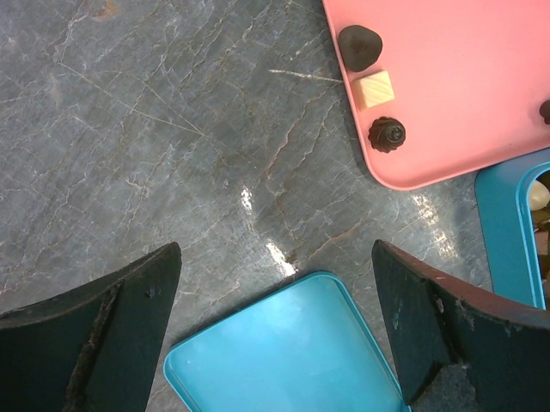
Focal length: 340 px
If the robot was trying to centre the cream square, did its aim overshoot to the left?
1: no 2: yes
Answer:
2
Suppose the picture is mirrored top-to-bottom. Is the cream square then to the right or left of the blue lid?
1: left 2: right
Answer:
2
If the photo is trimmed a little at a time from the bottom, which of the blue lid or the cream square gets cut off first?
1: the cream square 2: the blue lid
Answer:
2
